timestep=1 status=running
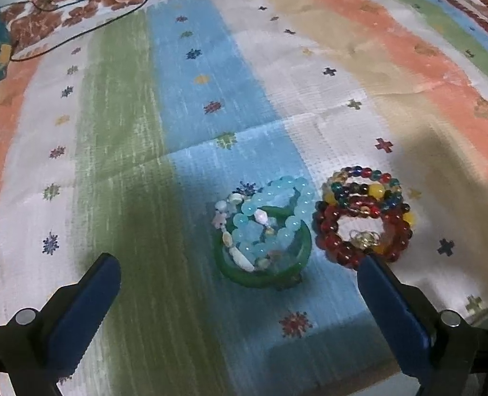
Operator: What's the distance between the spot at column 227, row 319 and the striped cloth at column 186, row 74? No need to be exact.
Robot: 282 millimetres.
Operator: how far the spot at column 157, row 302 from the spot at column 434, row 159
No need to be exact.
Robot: 282 millimetres.
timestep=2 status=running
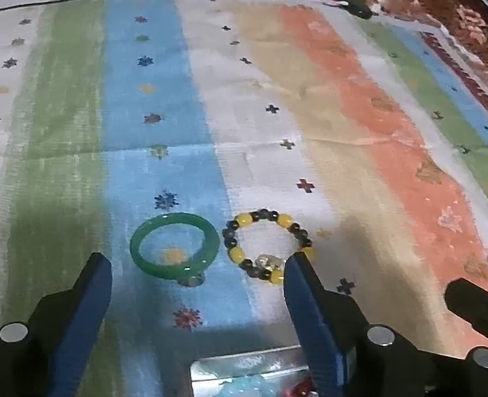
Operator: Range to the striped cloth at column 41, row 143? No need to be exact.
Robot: 344 millimetres.
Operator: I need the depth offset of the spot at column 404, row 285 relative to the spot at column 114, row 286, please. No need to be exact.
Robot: 63 millimetres.
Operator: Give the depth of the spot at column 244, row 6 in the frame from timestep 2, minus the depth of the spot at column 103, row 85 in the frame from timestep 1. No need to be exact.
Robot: 302 millimetres.
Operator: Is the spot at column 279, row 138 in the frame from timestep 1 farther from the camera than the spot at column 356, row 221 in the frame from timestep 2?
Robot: No.
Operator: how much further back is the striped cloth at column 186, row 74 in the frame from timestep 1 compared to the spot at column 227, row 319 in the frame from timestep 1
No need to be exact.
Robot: 141 millimetres.
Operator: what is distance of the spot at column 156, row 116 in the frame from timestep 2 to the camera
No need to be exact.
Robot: 407 millimetres.
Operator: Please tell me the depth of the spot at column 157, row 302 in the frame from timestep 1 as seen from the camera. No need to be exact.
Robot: 203 millimetres.
